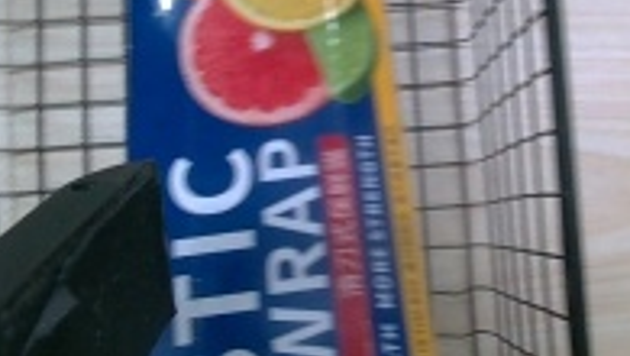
Where along the depth axis is the plastic wrap box at (273,163), counting from the camera?
Answer: In this image, the depth of the plastic wrap box at (273,163) is roughly 5.0 in.
The spot at (505,163) closer than the spot at (337,263)? Answer yes or no.
Answer: No.
Does the gap between the lens and the spot at (486,30) exceed 6 in? Answer yes or no.
Answer: Yes.
What's the camera's distance to the spot at (389,208)?
Answer: The spot at (389,208) has a depth from the camera of 4.9 in.
Where along the depth axis is the spot at (63,254), counting from the camera?
Answer: The camera sees the spot at (63,254) at a depth of 2.9 in.
please estimate depth for the spot at (240,270)
Answer: The picture puts the spot at (240,270) at a depth of 4.8 in.
